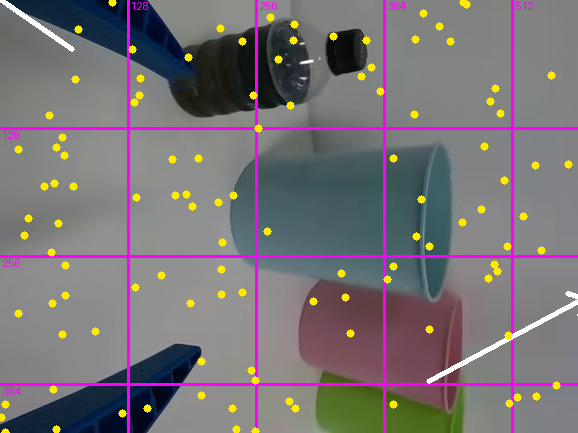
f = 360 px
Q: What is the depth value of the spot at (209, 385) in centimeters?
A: 39.2 centimeters
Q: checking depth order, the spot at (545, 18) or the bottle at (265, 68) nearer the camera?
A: The bottle at (265, 68)
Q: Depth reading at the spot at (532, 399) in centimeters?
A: 55.5 centimeters
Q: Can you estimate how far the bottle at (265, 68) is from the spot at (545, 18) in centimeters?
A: 32.9 centimeters
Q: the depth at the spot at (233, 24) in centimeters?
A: 41.2 centimeters
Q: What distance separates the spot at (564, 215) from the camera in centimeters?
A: 44.0 centimeters
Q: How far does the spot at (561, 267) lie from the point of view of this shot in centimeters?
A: 46.4 centimeters
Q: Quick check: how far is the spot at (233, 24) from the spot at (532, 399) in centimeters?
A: 69.7 centimeters
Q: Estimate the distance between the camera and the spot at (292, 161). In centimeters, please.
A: 41.3 centimeters
